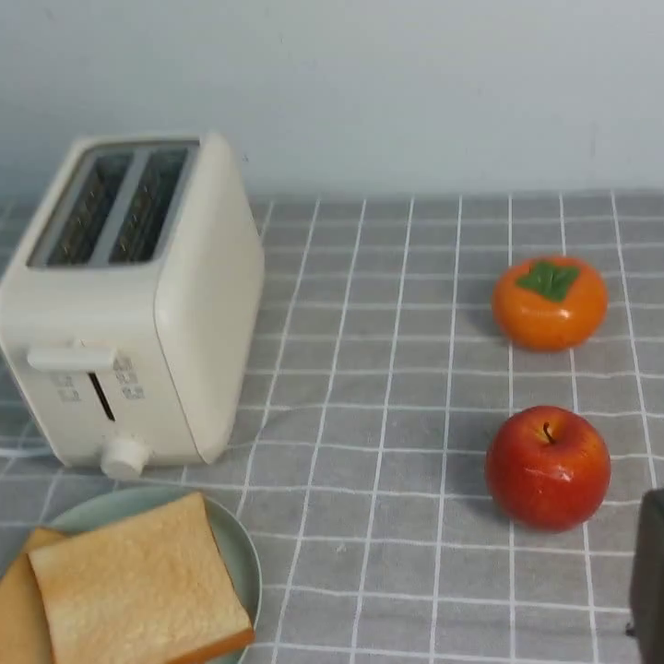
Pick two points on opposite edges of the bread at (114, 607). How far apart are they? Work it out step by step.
True size ≈ 10.7 cm
Edges: (49, 631), (225, 567)
Size in the image = √((225 − 49)² + (631 − 567)²) = 187 px
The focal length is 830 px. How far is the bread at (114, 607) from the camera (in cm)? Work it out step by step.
Depth = focal length × true size ÷ size in the image = 830 × 10.7 ÷ 187 = 47.5 cm
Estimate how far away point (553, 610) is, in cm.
52.0
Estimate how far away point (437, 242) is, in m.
0.79
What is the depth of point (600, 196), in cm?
80.6
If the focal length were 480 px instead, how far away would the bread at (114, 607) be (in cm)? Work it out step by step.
Depth = focal length × true size ÷ size in the image = 480 × 10.7 ÷ 187 = 27.5 cm
